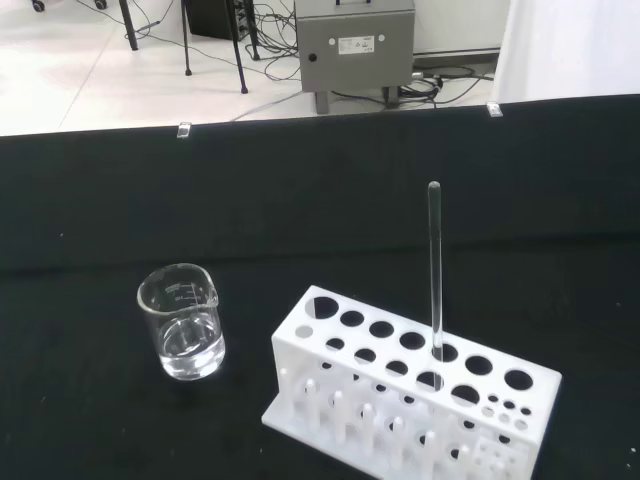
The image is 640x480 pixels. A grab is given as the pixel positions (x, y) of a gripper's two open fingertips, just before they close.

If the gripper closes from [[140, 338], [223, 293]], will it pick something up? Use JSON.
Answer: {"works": true}

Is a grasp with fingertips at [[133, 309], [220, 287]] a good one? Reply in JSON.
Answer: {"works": true}

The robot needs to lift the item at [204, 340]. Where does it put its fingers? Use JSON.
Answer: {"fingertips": [[132, 323], [226, 296]]}

